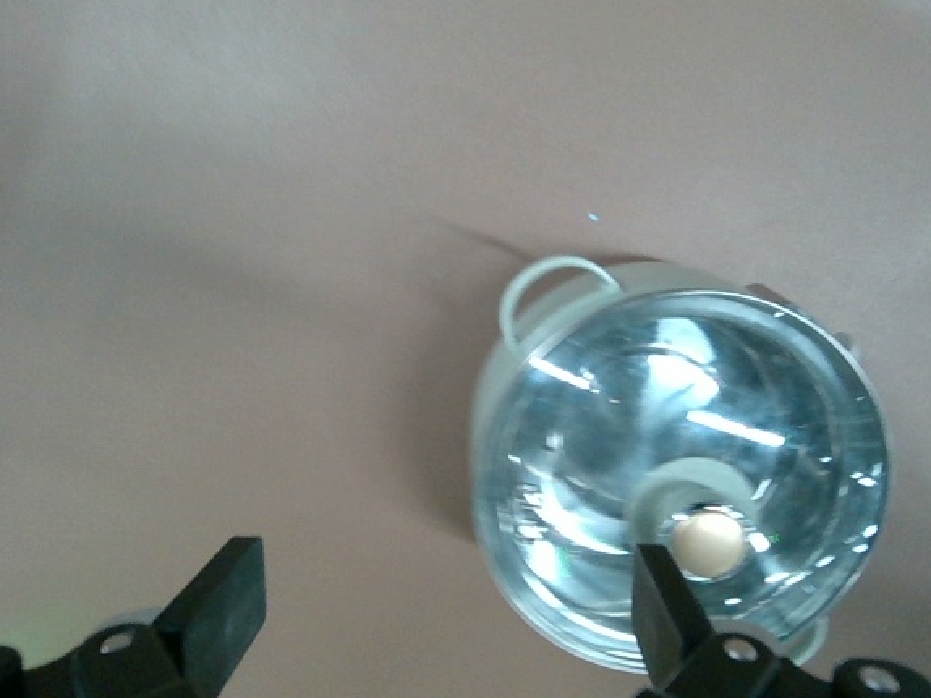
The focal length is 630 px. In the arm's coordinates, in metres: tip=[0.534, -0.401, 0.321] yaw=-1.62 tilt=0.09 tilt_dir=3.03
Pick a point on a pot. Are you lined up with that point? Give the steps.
Pot: at (525, 431)
Where the gripper would land: (478, 345)
Error right in the image: about 0.031 m
Error up in the image: about -0.033 m
Image right, in the arm's axes = (cos(yaw), sin(yaw)) = (cos(-1.62), sin(-1.62)) = (-0.049, -0.999)
Image up, in the arm's axes = (-sin(yaw), cos(yaw)) = (0.999, -0.049)
Move = error right * image right + error up * image up = 0.031 * (-0.049, -0.999) + (-0.033) * (0.999, -0.049) = (-0.034, -0.029) m
Target = tip + move = (0.534, -0.401) + (-0.034, -0.029) = (0.500, -0.430) m
Length of the move = sqrt((-0.034)^2 + (-0.029)^2) = 0.045 m
Lined up (within 0.02 m)? 0.045 >= 0.02, so no
